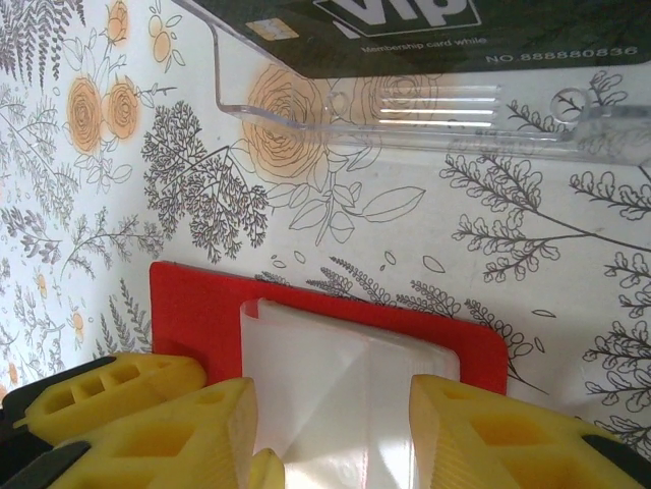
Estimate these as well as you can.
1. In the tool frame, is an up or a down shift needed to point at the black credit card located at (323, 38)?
up
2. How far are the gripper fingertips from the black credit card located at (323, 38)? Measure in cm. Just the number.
8.4
